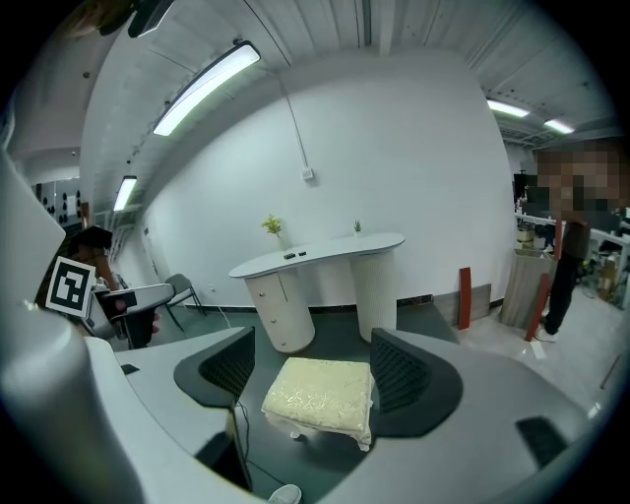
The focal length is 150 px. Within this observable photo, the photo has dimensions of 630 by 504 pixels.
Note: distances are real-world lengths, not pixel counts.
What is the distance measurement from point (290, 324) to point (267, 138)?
1.59 m

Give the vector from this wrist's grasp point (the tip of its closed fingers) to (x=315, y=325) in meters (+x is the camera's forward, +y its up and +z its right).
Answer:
(1.252, -0.616, 0.037)

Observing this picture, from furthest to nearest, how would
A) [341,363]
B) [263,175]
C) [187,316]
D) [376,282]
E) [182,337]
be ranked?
[187,316], [182,337], [263,175], [376,282], [341,363]

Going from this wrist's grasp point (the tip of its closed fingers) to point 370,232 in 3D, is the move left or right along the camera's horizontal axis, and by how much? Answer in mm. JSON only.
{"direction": "right", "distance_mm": 483}

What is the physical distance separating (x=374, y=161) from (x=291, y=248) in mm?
986

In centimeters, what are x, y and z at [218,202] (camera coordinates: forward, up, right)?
(143.1, 59.3, -104.0)

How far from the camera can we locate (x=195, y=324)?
177.1cm

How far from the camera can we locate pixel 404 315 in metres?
1.14

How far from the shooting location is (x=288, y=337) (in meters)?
1.02

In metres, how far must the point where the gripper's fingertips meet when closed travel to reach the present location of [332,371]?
0.55

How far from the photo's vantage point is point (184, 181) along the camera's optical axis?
1.47m

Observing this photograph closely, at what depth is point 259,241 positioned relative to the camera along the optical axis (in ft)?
4.74

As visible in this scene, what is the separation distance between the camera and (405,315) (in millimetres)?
1140

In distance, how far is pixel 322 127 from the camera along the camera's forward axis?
3.284 ft

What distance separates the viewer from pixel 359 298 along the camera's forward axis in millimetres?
955

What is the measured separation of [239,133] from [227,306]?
2.15 metres

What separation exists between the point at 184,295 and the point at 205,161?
1908 millimetres

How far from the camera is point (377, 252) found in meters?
0.73

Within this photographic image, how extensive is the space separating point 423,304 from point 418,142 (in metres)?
1.41

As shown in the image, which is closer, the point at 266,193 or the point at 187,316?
the point at 266,193

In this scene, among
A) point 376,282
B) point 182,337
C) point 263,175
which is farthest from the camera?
point 182,337

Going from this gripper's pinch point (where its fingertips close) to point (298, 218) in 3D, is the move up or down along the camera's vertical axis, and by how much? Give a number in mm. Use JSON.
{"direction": "up", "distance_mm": 386}

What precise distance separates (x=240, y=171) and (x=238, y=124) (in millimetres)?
525

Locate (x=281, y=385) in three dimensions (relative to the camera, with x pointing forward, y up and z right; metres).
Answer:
(0.498, -0.540, -0.130)

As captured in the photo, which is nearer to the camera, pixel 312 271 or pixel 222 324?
pixel 312 271

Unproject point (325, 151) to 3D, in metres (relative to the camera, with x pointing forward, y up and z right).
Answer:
(1.060, 0.852, 0.105)

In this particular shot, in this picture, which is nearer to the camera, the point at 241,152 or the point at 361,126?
the point at 361,126
